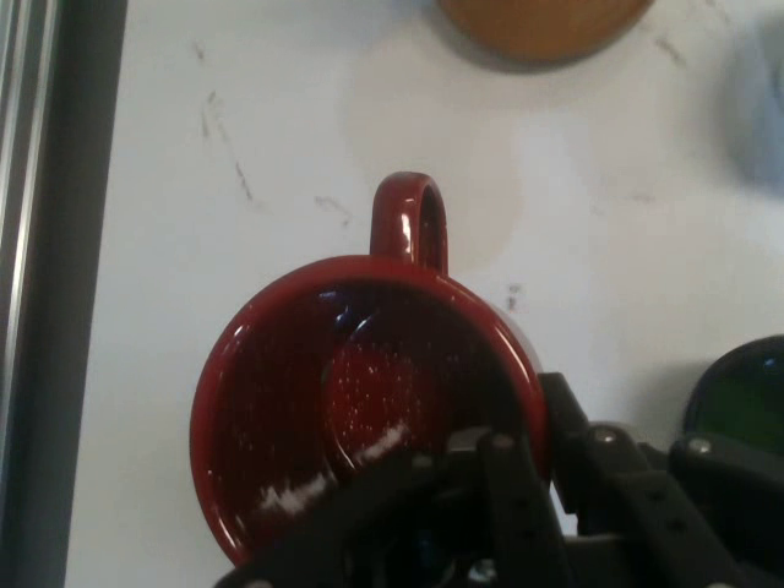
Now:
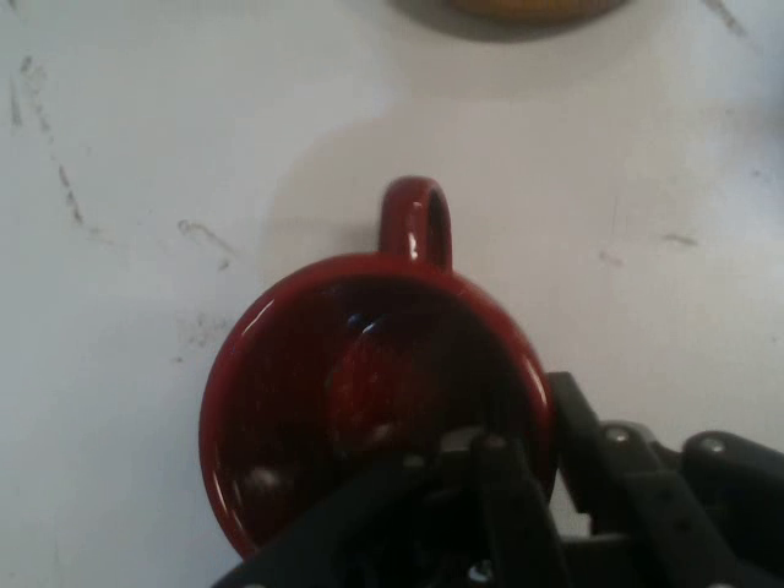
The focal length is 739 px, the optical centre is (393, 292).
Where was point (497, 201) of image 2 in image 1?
[523, 177]
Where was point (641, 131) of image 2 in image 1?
[616, 130]
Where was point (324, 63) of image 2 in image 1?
[408, 91]
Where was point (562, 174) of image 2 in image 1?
[565, 159]
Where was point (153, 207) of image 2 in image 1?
[298, 188]
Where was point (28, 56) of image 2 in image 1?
[213, 92]
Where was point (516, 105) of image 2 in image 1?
[535, 115]
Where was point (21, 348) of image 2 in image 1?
[213, 281]
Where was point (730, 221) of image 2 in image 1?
[674, 186]
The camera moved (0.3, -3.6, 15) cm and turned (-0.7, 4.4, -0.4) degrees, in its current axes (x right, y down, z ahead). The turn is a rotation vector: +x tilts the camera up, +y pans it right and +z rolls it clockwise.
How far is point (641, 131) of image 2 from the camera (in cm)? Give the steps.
Match in image 1: (616, 130)
Lens distortion: small
Corrected for the turn = (616, 130) rotated by (0.7, -4.4, 0.4) degrees = (557, 125)
Disparity in x = 557 - 641 = -84 px
Pixels from centre = 557 - 393 = 164 px
Depth = (focal length * move right - pixels from centre * move ahead) / disparity = (739 * 0.3 - 164 * 15) / (-84) = (221.7 - 2460) / (-84) = -2238.3 / (-84) = 26.6 cm
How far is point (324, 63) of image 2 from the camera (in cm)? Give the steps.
Match in image 1: (408, 91)
Lens distortion: small
Corrected for the turn = (408, 91) rotated by (0.7, -4.4, 0.4) degrees = (353, 81)
Disparity in x = 353 - 324 = 29 px
Pixels from centre = 353 - 393 = -40 px
Depth = (focal length * move right - pixels from centre * move ahead) / disparity = (739 * 0.3 - (-40) * 15) / 29 = (221.7 - (-600)) / 29 = 821.7 / 29 = 28.3 cm
